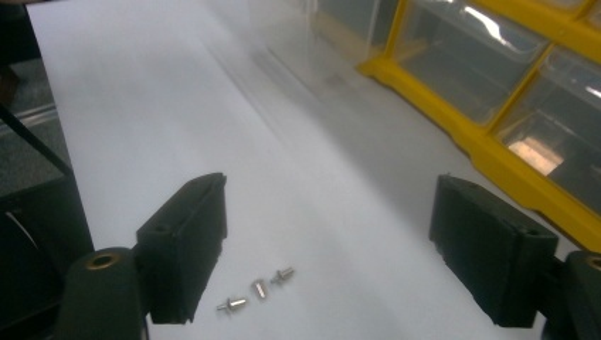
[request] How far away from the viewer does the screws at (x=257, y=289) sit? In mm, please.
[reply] 195
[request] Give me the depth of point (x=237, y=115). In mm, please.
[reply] 287
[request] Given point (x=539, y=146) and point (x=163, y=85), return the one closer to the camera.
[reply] point (x=539, y=146)
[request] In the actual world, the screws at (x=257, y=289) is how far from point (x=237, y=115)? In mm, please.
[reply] 159
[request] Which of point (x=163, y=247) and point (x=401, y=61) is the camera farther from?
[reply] point (x=401, y=61)
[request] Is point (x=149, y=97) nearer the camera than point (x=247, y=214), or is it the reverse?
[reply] point (x=247, y=214)
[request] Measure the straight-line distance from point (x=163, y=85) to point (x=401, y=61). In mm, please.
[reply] 235
